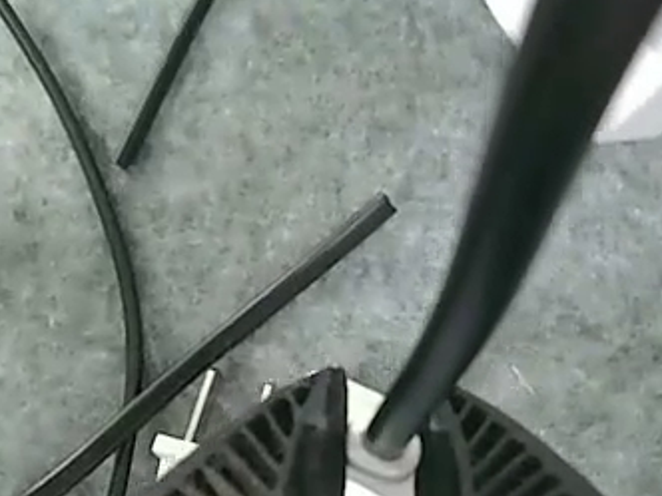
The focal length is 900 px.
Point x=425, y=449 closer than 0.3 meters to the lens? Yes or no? Yes.
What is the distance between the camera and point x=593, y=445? About 0.182 meters.
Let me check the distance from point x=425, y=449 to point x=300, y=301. About 0.095 meters.
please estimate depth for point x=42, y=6 About 0.246 meters.
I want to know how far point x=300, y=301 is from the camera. About 0.211 meters.
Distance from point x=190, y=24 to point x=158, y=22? About 0.010 meters.
